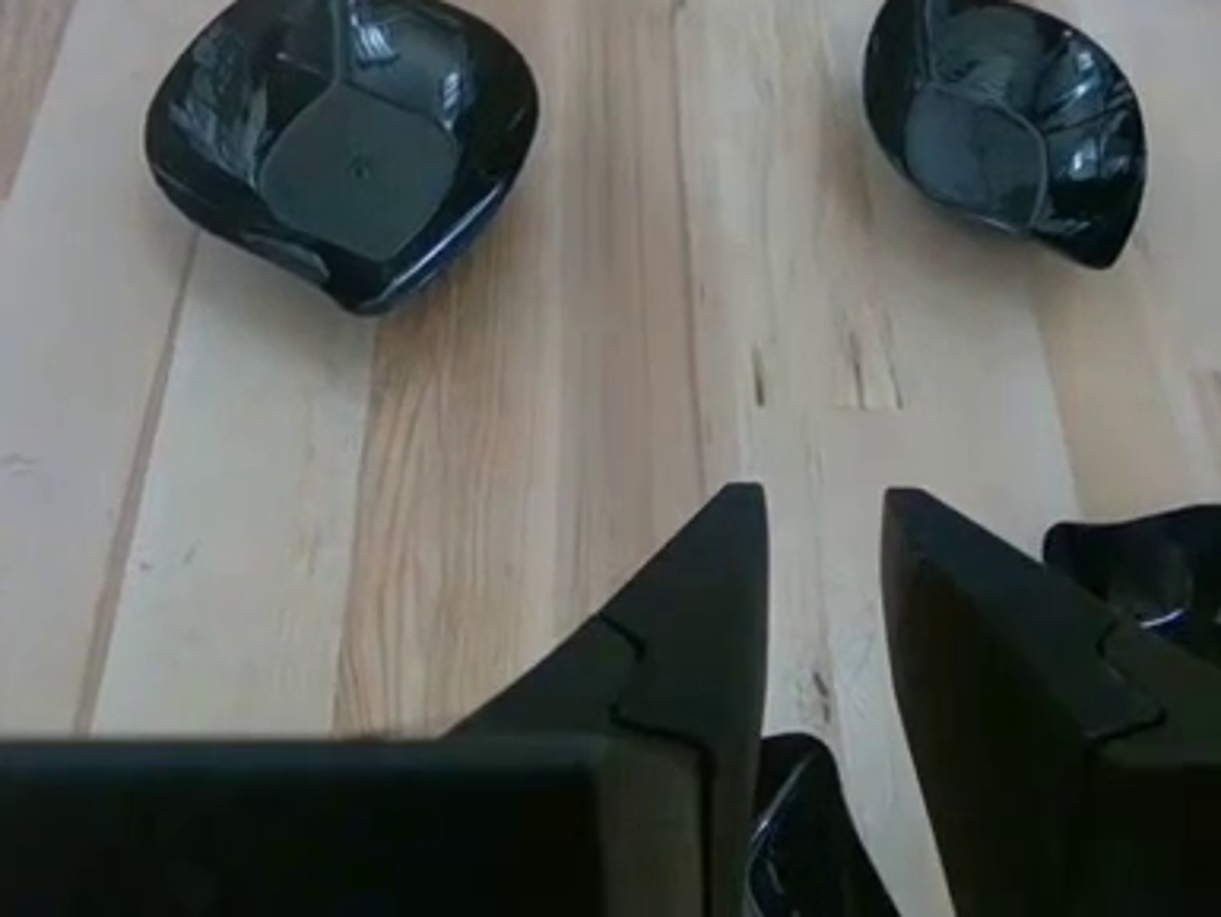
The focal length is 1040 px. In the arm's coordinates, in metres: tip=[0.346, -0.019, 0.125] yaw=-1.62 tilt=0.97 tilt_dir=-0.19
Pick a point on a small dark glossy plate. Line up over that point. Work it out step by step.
Small dark glossy plate: pixel (340, 112)
Spot straight below the gripper: (654, 777)
Offset right in the image ~ -0.089 m
Offset up in the image ~ 0.150 m
Image right, in the arm's axes = (cos(yaw), sin(yaw)) = (cos(-1.62), sin(-1.62)) = (-0.049, -0.999)
Image up, in the arm's axes = (-sin(yaw), cos(yaw)) = (0.999, -0.049)
Move = offset right * image right + offset up * image up = -0.089 * (-0.049, -0.999) + 0.150 * (0.999, -0.049) = (0.154, 0.082) m
New position = tip + move = (0.346, -0.019) + (0.154, 0.082) = (0.500, 0.063) m
Length of the move = sqrt(0.154**2 + 0.082**2) = 0.174 m
Lined up before moving (within 0.02 m)? 0.174 >= 0.02, so no
